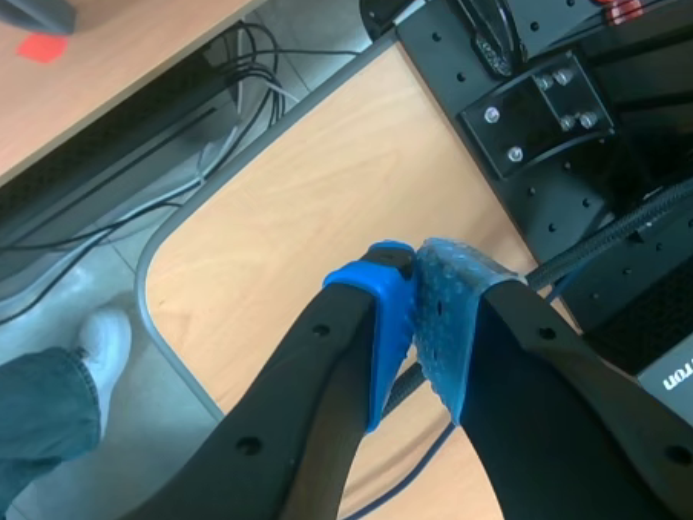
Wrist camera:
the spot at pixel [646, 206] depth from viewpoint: 35 cm
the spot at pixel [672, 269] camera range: 43 cm
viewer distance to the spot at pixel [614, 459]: 7 cm
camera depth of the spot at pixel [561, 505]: 8 cm
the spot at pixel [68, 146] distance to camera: 51 cm
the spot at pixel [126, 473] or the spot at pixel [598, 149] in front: the spot at pixel [598, 149]
